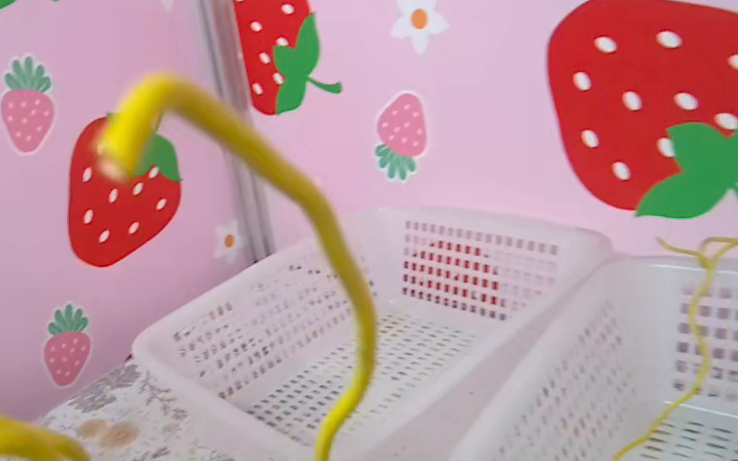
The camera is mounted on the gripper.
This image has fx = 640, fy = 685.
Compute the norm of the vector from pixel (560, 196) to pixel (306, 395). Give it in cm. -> 30 centimeters
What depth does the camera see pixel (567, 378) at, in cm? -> 47 centimeters
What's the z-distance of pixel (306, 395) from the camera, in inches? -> 24 inches
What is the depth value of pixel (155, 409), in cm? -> 63 centimeters
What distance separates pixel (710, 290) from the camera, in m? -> 0.54 meters
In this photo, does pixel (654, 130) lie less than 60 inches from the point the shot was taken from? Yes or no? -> yes
